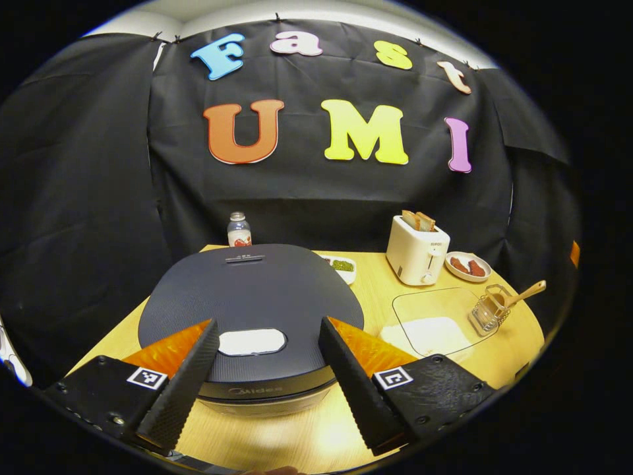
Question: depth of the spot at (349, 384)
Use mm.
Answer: Approx. 81mm

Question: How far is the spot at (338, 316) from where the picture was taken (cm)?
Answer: Approx. 16.9cm

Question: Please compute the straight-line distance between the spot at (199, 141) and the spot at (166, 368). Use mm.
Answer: Approx. 812mm

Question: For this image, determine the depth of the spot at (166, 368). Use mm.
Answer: Approx. 64mm

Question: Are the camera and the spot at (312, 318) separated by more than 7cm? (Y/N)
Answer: Y

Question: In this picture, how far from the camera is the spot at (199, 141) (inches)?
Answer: Approx. 24.2in

